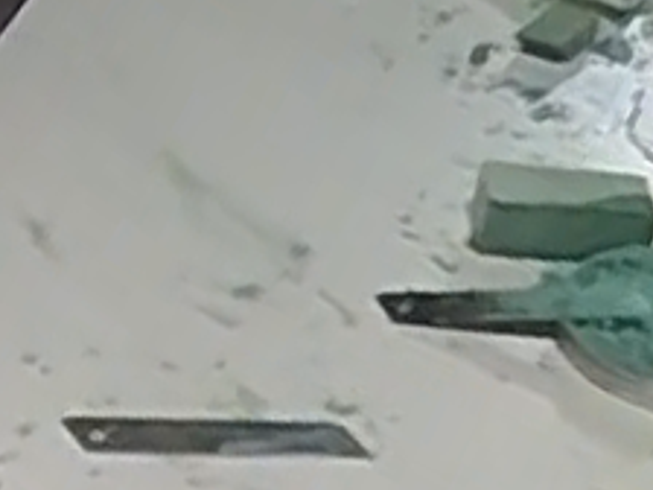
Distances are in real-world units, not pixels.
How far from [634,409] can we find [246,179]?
0.198 meters

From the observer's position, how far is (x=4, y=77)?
794 millimetres

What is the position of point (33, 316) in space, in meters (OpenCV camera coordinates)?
(-0.110, 0.027, 0.650)

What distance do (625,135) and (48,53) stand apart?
27.3 centimetres

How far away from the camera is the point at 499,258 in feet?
2.285

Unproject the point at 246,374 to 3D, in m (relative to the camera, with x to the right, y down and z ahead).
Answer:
(-0.029, 0.047, 0.631)

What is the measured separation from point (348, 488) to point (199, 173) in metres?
0.198

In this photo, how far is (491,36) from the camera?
848 mm

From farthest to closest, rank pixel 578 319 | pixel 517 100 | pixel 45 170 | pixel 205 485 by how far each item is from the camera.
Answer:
pixel 517 100
pixel 45 170
pixel 578 319
pixel 205 485

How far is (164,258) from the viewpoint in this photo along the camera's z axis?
0.680 meters

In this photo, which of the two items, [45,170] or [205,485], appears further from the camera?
[45,170]

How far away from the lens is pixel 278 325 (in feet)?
2.168

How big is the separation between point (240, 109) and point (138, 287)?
154mm

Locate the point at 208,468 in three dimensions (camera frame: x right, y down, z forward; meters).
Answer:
(-0.040, 0.075, 0.588)

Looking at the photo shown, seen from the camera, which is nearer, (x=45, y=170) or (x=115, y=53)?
(x=45, y=170)

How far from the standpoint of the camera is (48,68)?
0.816 metres

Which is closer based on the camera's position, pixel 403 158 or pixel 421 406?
pixel 421 406

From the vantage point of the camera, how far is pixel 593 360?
649 mm

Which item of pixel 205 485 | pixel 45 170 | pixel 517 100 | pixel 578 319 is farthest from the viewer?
pixel 517 100

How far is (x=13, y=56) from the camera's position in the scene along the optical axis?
2.700ft

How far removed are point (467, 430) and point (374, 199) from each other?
0.465ft

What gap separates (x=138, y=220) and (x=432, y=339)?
13.2 centimetres

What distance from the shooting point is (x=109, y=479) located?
585mm
